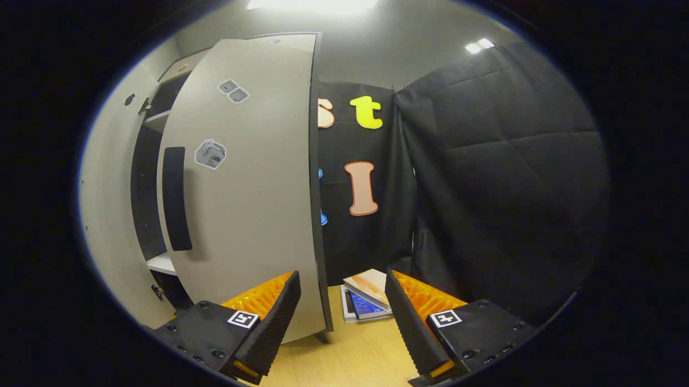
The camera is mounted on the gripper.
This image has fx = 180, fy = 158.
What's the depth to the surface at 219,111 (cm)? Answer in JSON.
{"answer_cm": 19.5}

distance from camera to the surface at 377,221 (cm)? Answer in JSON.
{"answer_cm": 94.7}

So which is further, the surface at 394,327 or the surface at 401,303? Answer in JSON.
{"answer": "surface at 394,327"}

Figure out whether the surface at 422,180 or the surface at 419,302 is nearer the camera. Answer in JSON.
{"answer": "surface at 419,302"}

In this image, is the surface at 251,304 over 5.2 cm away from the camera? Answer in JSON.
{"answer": true}

